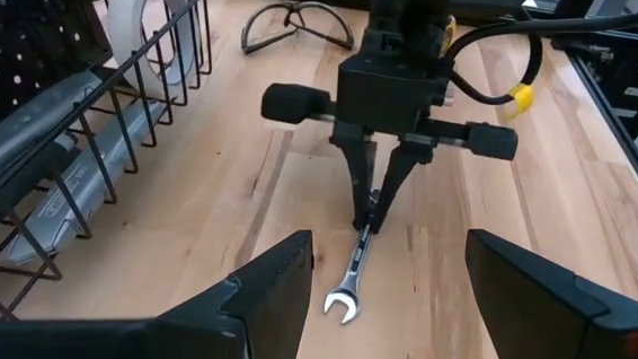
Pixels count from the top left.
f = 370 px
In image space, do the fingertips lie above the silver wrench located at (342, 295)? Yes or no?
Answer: yes
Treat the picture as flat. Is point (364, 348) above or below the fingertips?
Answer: below
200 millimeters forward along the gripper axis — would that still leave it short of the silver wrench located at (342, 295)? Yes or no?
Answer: no
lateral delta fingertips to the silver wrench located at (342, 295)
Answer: left 0.9 inches
